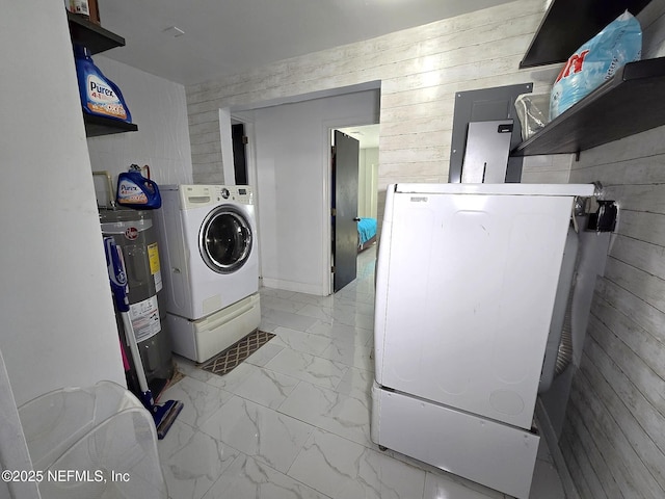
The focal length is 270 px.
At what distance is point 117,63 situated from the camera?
220 cm

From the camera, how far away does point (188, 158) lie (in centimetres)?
282

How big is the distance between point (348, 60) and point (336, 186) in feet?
4.48

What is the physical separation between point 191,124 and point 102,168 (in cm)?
95

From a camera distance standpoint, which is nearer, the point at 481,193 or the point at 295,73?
the point at 481,193

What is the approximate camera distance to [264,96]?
2.35m

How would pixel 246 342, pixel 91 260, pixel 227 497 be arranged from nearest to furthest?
pixel 91 260 < pixel 227 497 < pixel 246 342

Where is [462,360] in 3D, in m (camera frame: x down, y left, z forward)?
(0.44, -0.52, 1.06)

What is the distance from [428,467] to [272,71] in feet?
9.57

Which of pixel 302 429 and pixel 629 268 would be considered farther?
pixel 302 429

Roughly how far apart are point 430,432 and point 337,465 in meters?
0.49

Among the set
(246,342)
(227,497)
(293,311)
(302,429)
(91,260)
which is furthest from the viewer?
(293,311)

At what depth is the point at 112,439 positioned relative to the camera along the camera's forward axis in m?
0.67

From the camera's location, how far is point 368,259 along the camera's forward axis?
515 centimetres

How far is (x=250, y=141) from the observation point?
133 inches

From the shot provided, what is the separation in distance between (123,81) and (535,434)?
3529 mm

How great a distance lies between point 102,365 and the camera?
86 cm

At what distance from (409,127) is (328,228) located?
1.61 m

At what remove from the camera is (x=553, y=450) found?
4.35 feet

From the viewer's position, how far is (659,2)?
0.87 metres

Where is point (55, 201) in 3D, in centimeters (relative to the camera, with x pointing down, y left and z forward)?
(-13, 76, 73)

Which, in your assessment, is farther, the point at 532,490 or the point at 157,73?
the point at 157,73

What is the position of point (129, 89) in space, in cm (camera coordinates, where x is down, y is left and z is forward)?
(-137, 174, 229)
